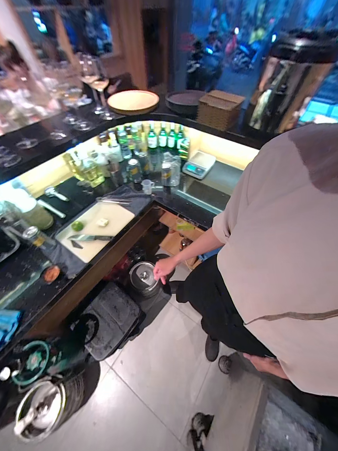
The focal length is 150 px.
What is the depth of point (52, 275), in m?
0.671
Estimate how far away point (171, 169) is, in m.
0.941
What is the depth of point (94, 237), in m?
0.778
